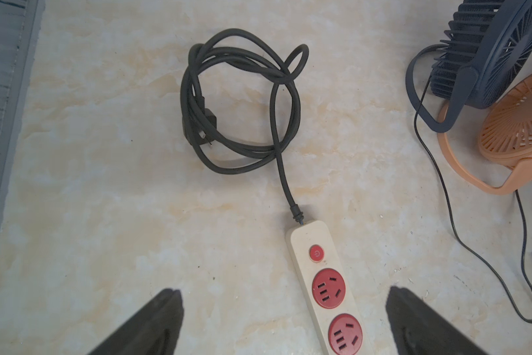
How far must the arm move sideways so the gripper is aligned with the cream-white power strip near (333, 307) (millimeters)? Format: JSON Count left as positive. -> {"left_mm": -57}
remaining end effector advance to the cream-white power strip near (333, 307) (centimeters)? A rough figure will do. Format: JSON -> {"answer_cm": 8}
